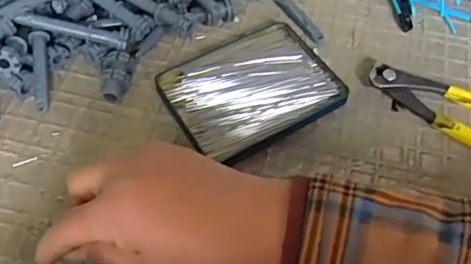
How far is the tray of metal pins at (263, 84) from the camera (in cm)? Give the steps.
Edge pixels: (180, 128), (316, 53)
True size: about 12.5 cm
Apparent size = sqrt((316 - 180)^2 + (128 - 53)^2) = 155 px
Focal length: about 540 px
Depth = focal length * true size / apparent size = 540 * 12.5 / 155 = 43.5 cm
